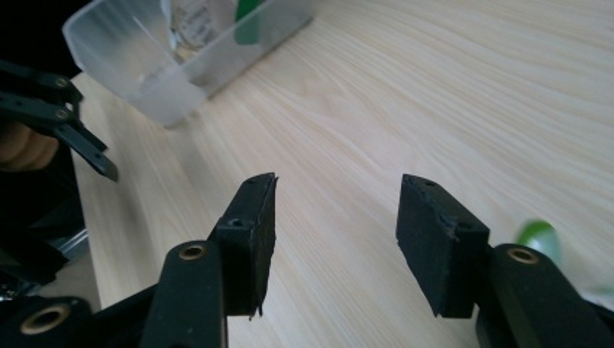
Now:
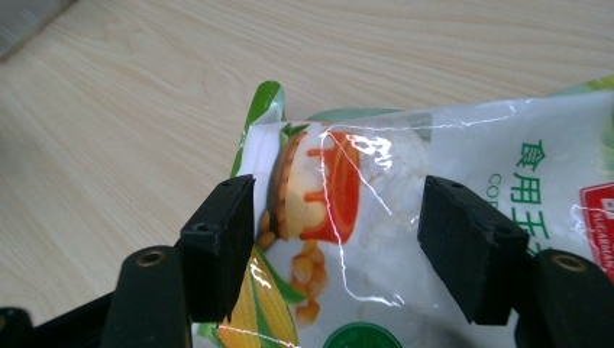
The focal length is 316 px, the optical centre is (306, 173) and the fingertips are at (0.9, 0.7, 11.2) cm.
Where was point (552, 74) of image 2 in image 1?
out of view
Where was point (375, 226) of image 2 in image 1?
out of view
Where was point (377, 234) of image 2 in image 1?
out of view
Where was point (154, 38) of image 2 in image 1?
[354, 104]
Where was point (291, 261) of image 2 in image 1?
out of view
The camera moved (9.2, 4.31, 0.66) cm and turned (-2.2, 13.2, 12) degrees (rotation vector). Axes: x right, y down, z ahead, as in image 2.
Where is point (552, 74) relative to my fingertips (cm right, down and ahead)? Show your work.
In image 1: out of view, so can't triangulate
Estimated depth ≈ 16.3 cm
Right of the camera = (x − centre x) × depth ÷ focal length = (552 − 306) × 16.3 ÷ 316 = 12.7 cm
Down from the camera = (y − centre y) × depth ÷ focal length = (74 − 173) × 16.3 ÷ 316 = -5.1 cm
From the fingertips = (right, down, depth) − fingertips = (12.7, -5.1, 16.3) − (0.9, 0.7, 11.2) = (11.8, -5.8, 5.1) cm
Between the fingers? no
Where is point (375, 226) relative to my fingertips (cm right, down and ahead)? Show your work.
In image 1: out of view, so can't triangulate
Estimated depth ≈ 10.1 cm
Right of the camera = (x − centre x) × depth ÷ focal length = (375 − 306) × 10.1 ÷ 316 = 2.2 cm
Down from the camera = (y − centre y) × depth ÷ focal length = (226 − 173) × 10.1 ÷ 316 = 1.7 cm
From the fingertips = (right, down, depth) − fingertips = (2.2, 1.7, 10.1) − (0.9, 0.7, 11.2) = (1.3, 1.0, -1.1) cm
Between the fingers? yes
